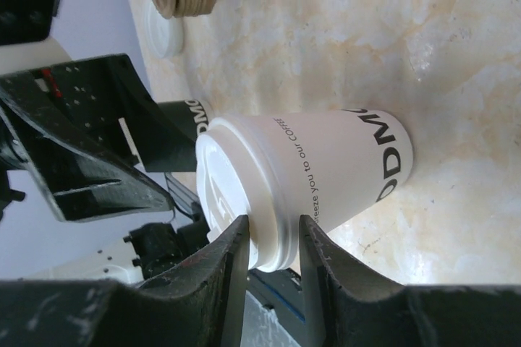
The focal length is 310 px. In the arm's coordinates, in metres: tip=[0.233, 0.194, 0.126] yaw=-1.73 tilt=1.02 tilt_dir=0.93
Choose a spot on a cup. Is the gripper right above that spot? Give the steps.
Cup: pixel (313, 164)
Going straight down, the gripper lands at: (365, 184)
Gap right in the picture ≈ -0.002 m
Gap up in the picture ≈ 0.021 m
Picture right, in the arm's axes = (cos(yaw), sin(yaw)) = (cos(-1.73), sin(-1.73)) = (-0.159, -0.987)
Picture up, in the arm's axes = (-sin(yaw), cos(yaw)) = (0.987, -0.159)
Move = gap right × picture right + gap up × picture up = -0.002 × (-0.159, -0.987) + 0.021 × (0.987, -0.159) = (0.021, -0.001) m
New position = tip + move = (0.233, 0.194) + (0.021, -0.001) = (0.254, 0.193) m
Distance to move = √(0.021² + (-0.001)²) = 0.021 m
Lined up (within 0.02 m)? 0.021 ≥ 0.02, so no
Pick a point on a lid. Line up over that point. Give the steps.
Lid: pixel (164, 29)
Going straight down, the gripper lands at: (365, 184)
Gap right in the picture ≈ -0.424 m
Gap up in the picture ≈ 0.073 m
Picture right, in the arm's axes = (cos(yaw), sin(yaw)) = (cos(-1.73), sin(-1.73)) = (-0.159, -0.987)
Picture up, in the arm's axes = (-sin(yaw), cos(yaw)) = (0.987, -0.159)
Move = gap right × picture right + gap up × picture up = -0.424 × (-0.159, -0.987) + 0.073 × (0.987, -0.159) = (0.139, 0.407) m
New position = tip + move = (0.233, 0.194) + (0.139, 0.407) = (0.372, 0.601) m
Distance to move = √(0.139² + 0.407²) = 0.430 m
Lined up before moving (within 0.02 m)? 0.430 ≥ 0.02, so no
